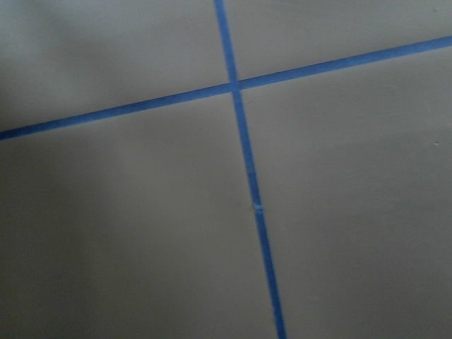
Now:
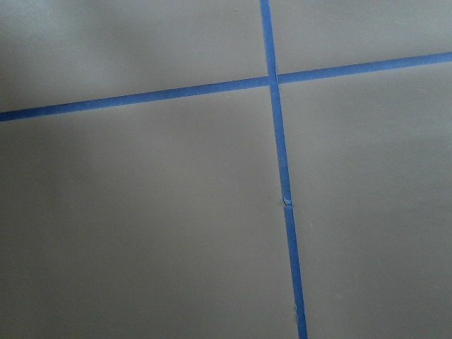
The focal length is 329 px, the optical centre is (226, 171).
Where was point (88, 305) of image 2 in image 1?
[90, 270]
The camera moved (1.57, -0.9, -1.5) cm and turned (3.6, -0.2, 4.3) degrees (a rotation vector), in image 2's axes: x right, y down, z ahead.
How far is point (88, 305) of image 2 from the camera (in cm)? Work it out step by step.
Match in image 1: (90, 270)
Lens distortion: small
With the camera's turn undone = (90, 270) rotated by (-3.6, 0.2, -4.3) degrees = (97, 303)
Disparity in x = 97 − 88 = 9 px, too small to triangulate
Depth ≈ 37.2 cm
